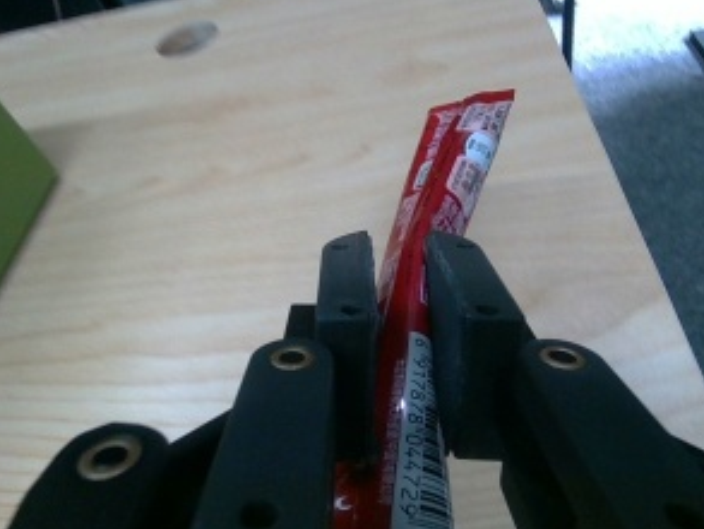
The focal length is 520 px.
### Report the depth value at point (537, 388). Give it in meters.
0.066m

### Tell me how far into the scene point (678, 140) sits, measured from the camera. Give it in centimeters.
102.6cm

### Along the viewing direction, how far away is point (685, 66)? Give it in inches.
45.7in

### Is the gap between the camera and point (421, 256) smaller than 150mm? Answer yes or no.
yes

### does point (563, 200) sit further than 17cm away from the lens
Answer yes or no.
yes

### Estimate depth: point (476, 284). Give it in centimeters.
8.3cm

